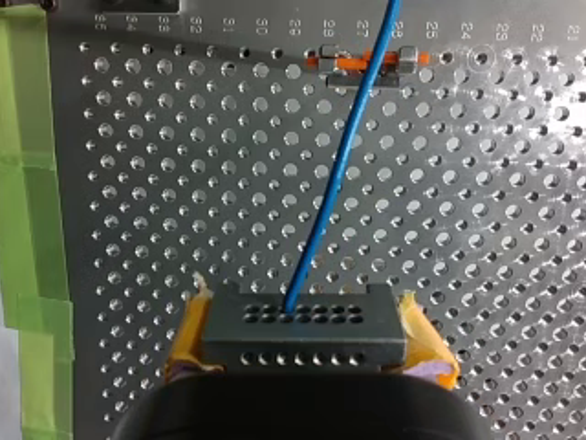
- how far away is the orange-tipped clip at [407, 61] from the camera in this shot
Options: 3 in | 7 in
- 7 in
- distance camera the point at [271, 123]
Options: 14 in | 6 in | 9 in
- 14 in
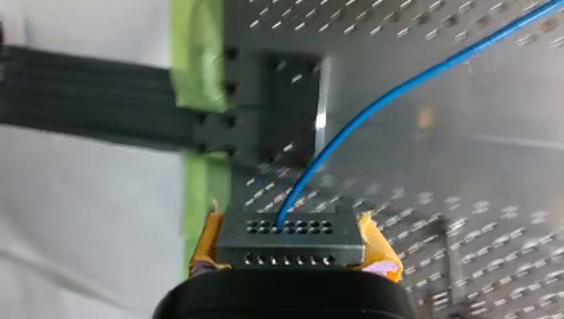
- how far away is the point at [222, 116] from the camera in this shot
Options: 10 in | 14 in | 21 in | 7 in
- 14 in
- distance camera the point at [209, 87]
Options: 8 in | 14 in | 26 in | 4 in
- 14 in
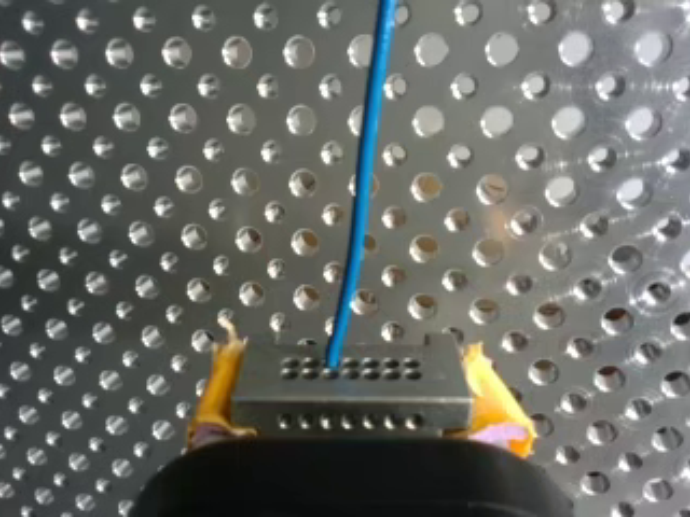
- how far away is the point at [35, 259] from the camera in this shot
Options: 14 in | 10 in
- 10 in
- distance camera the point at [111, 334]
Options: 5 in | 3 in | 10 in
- 10 in
